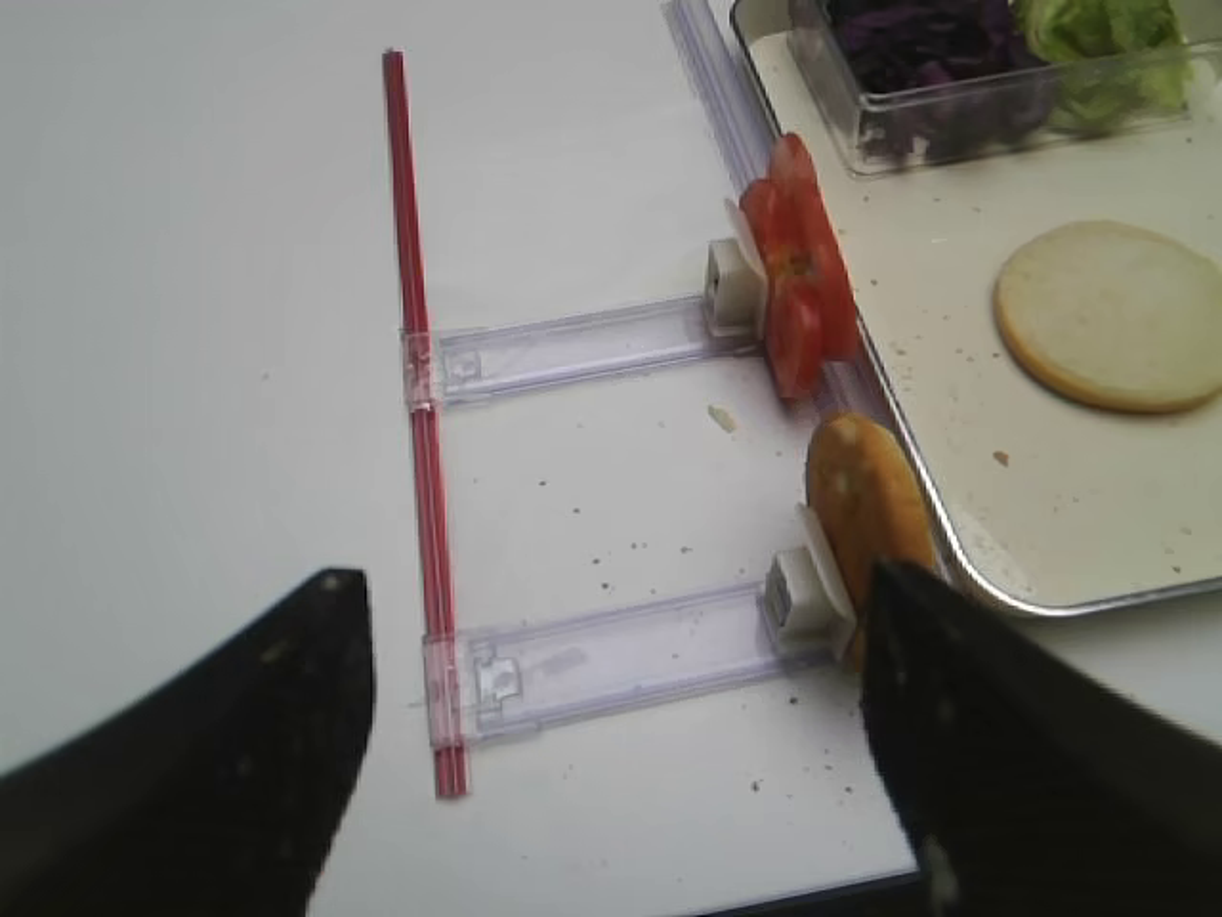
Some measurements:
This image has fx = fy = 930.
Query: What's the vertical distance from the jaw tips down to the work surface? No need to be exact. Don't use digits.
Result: Twenty-one centimetres.
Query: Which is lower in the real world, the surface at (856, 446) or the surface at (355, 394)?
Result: The surface at (355, 394).
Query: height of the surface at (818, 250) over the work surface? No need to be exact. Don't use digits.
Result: Seven centimetres.
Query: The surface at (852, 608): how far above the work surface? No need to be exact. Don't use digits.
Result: Five centimetres.
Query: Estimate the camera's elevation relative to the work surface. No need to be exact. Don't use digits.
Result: Thirty-three centimetres.
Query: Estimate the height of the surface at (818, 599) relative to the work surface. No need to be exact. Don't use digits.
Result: Five centimetres.
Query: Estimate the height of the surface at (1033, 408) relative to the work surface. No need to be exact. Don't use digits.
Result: Zero centimetres.
